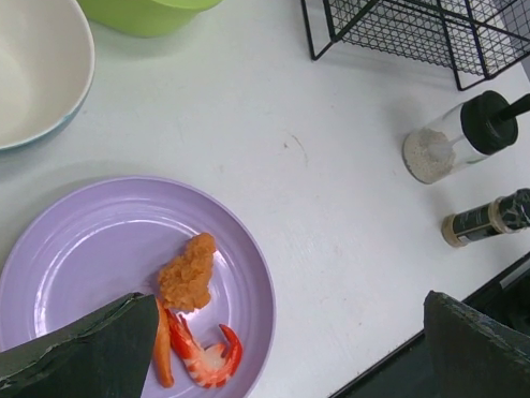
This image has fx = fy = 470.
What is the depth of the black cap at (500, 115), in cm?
47.0
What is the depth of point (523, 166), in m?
0.65
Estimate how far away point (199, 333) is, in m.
0.36
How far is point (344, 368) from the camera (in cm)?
43.4
